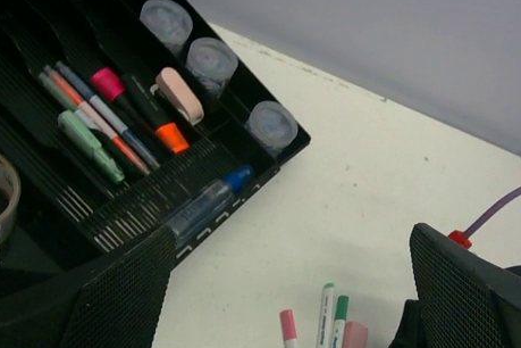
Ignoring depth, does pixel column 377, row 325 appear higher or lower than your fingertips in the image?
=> In the image, pixel column 377, row 325 appears lower than the fingertips.
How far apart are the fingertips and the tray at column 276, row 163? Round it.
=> The straight-line distance between the gripper tips and the tray at column 276, row 163 is 14 inches.
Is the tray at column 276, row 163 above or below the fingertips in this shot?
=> In the shot, the tray at column 276, row 163 is above the fingertips.
